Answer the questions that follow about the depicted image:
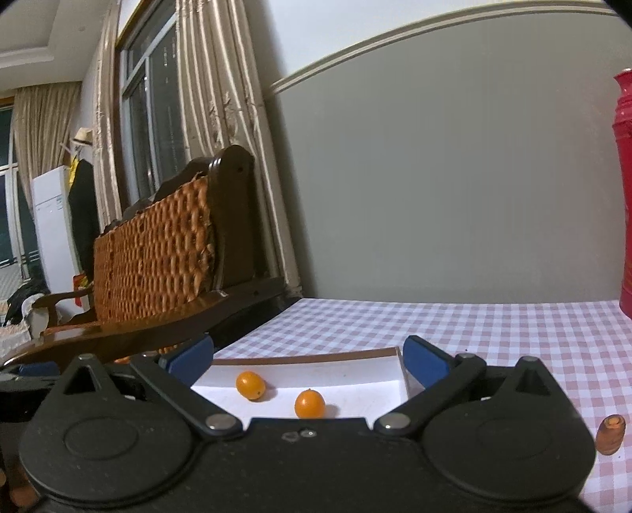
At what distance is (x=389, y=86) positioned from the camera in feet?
1.612

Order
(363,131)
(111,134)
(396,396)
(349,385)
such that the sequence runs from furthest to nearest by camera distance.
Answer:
(111,134) → (363,131) → (349,385) → (396,396)

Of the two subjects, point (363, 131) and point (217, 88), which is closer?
point (363, 131)

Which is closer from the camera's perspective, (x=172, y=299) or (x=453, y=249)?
(x=453, y=249)

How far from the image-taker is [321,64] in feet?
1.857

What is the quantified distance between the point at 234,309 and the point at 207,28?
0.842m

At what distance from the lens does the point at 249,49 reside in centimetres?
61.7

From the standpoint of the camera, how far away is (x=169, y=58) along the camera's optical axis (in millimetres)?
1134

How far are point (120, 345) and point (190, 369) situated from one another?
0.394 m

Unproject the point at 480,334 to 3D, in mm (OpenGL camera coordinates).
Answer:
(246, -97, -362)

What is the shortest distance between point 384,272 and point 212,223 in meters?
0.396

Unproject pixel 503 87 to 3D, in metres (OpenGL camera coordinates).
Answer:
(0.339, 0.313, -0.356)

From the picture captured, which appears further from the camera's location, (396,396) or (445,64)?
(445,64)

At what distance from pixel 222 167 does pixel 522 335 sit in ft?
2.176

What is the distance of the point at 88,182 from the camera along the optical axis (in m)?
1.687

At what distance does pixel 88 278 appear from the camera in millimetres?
1732

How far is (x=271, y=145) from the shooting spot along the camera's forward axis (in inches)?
26.46

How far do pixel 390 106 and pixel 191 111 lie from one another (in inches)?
23.24

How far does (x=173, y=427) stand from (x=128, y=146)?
7.166 feet

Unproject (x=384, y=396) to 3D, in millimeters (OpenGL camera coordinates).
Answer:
(81, -140, -290)

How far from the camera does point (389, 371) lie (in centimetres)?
30.8

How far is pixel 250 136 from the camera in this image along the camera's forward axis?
0.676 m

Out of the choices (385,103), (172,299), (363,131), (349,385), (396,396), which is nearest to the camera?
(396,396)
